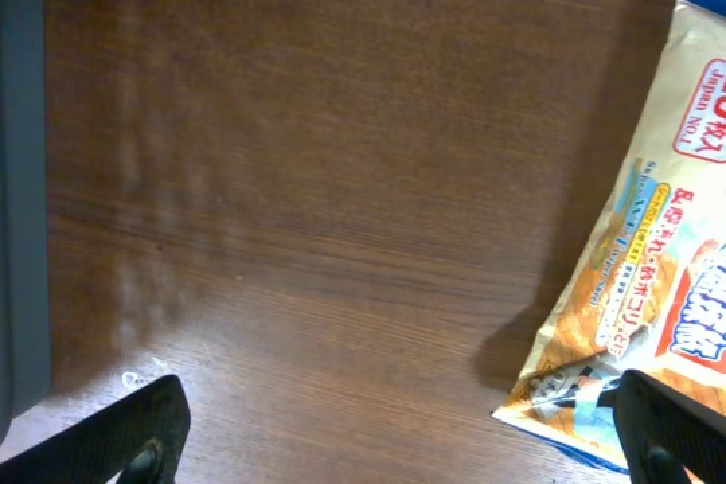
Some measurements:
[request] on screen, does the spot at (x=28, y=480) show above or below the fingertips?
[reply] Below.
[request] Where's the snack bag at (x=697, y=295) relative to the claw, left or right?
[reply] Right.
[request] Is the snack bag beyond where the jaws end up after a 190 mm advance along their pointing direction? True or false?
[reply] False.
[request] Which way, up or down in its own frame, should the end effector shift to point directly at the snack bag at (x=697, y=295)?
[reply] Down.
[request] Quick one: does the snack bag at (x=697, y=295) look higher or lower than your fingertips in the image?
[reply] Higher.
